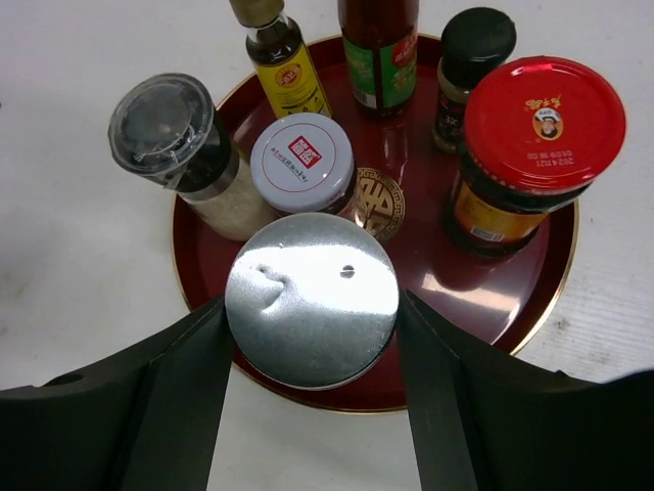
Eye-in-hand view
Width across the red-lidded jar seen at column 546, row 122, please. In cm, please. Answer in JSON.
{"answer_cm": 6.5}
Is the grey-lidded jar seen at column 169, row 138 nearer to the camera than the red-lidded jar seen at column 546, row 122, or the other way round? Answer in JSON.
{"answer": "red-lidded jar"}
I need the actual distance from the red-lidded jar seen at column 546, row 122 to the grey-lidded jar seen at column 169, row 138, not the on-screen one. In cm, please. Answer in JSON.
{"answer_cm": 18.0}
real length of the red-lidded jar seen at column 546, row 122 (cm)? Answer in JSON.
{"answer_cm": 12.7}
